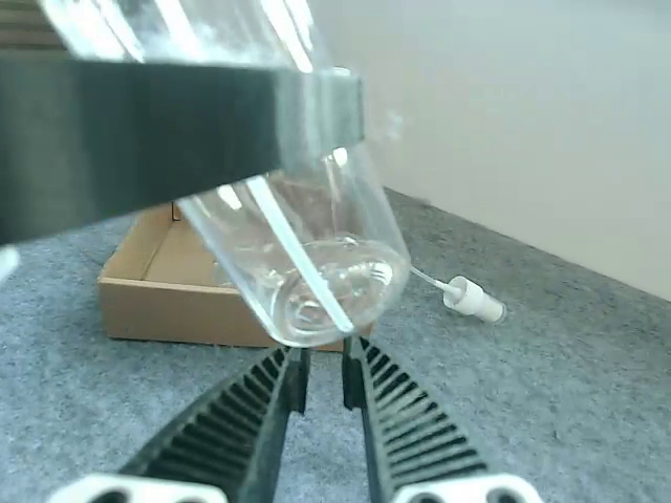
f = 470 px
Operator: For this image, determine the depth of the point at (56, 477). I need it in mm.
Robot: Approx. 199 millimetres.
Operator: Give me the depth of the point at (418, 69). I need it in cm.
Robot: Approx. 45.1 centimetres.
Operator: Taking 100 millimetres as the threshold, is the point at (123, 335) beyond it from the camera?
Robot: Yes.
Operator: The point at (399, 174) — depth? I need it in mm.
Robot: Approx. 503 millimetres.
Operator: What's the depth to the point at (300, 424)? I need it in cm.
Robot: Approx. 23.9 centimetres.
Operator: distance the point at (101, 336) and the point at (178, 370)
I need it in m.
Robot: Approx. 0.053 metres.
